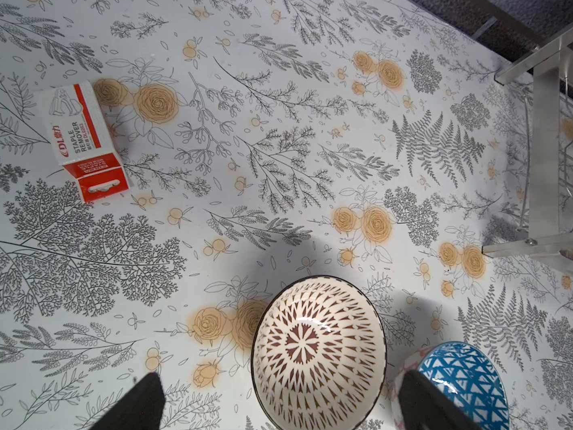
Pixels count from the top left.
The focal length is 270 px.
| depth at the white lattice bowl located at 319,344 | 0.258 m. |
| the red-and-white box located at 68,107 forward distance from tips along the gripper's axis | 0.168 m. |
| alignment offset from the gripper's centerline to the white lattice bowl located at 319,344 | 0.039 m to the right and 0.120 m down. |
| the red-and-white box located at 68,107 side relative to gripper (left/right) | Left. |
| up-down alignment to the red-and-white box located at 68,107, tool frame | 0.071 m up. |
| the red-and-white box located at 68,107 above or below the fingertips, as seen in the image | Above. |
